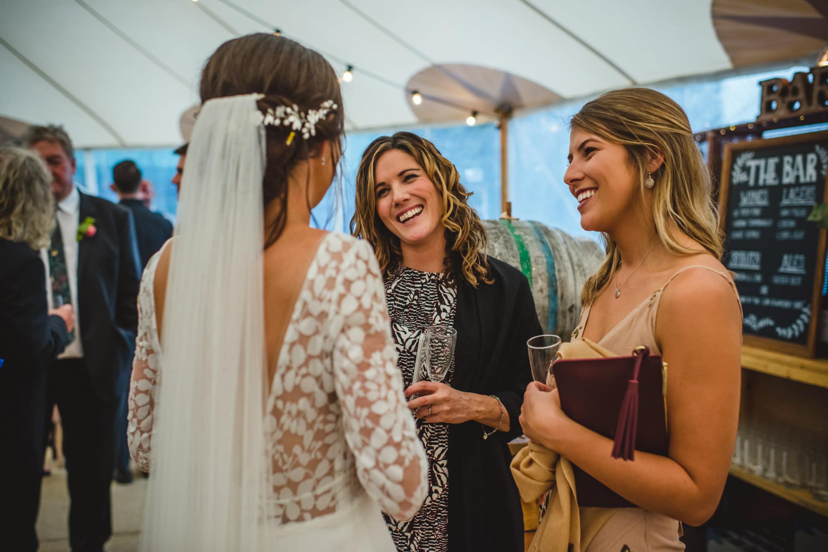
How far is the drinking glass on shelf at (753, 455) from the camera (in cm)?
258.8
